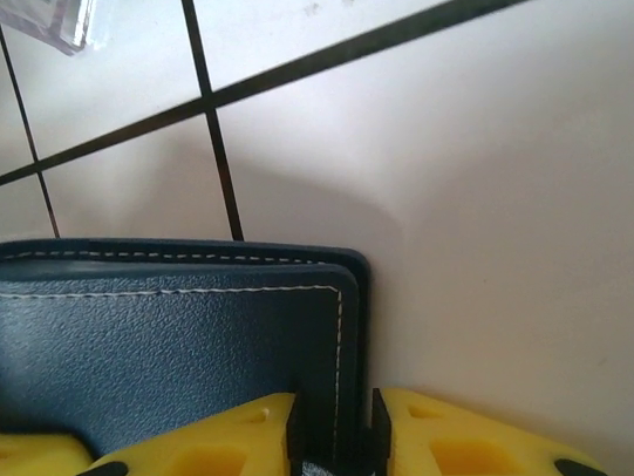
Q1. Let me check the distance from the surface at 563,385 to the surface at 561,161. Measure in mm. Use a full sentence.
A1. The segment joining the surface at 563,385 and the surface at 561,161 has a length of 36 mm.

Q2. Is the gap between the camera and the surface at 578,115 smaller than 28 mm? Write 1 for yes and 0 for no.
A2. 0

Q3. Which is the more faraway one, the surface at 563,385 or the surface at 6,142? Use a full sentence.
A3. In this photo, of the surface at 563,385 and the surface at 6,142, the more distant one is the surface at 6,142.

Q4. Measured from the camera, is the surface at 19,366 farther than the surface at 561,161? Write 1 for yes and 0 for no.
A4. 1

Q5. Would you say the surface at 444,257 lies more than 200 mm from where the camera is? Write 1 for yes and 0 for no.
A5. 0

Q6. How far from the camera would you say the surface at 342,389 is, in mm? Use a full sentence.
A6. The distance between the lens and the surface at 342,389 is 91 mm.

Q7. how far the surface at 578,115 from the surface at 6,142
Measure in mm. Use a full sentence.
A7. The distance of the surface at 578,115 from the surface at 6,142 is about 199 mm.

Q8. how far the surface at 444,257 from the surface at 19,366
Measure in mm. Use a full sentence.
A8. As the crow flies, the surface at 444,257 to the surface at 19,366 is 83 mm.

